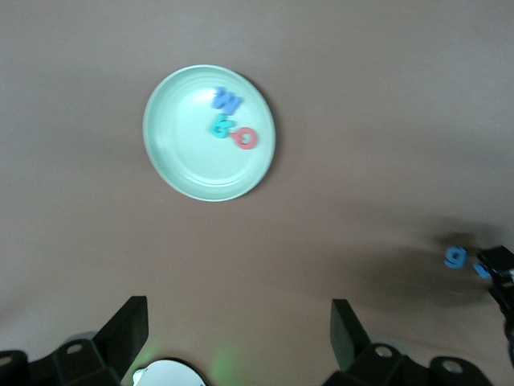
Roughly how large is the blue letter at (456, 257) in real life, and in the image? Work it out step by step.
Real size ≈ 3.5 cm
Opposite edges: (455, 269), (457, 246)
Apparent size = √((457 − 455)² + (269 − 246)²) = 23 px
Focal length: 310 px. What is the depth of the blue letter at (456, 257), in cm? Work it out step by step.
Depth = focal length × real size / apparent size = 310 × 3.5 / 23 = 47.2 cm
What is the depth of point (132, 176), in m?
0.53
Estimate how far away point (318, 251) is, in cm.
51.0
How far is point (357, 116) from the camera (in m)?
0.43
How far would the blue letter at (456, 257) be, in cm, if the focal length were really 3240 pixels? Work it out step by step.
Depth = focal length × real size / apparent size = 3240 × 3.5 / 23 = 493.0 cm
